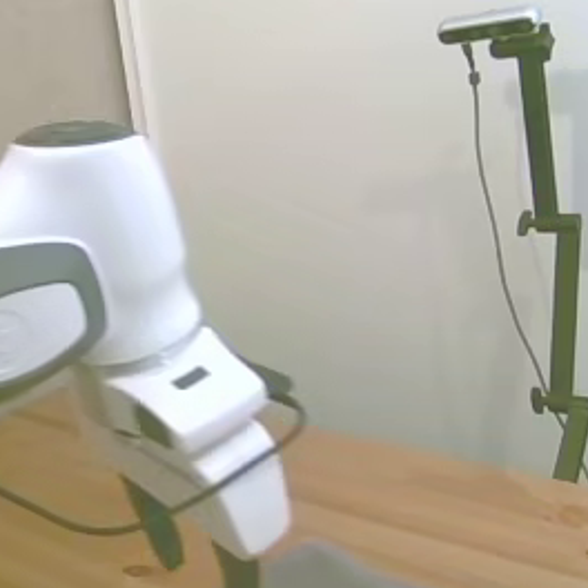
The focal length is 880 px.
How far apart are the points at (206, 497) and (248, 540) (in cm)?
3.8
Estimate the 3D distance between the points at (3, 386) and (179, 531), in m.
0.26
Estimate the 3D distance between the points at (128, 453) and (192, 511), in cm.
7.3
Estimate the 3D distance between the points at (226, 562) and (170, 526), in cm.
9.8
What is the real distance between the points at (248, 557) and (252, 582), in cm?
2.5
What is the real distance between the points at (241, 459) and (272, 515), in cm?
4.2
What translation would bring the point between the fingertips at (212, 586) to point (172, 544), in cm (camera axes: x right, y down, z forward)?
-3.0, -2.4, 2.3
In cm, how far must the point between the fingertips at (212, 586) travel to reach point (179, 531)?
4.8
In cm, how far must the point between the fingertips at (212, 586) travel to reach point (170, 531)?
5.0
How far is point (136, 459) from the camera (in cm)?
58.7
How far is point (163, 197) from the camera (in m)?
0.49
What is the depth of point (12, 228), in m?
0.45
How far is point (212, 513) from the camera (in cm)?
52.1
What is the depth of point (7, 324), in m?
0.44
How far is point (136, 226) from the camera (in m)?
0.48
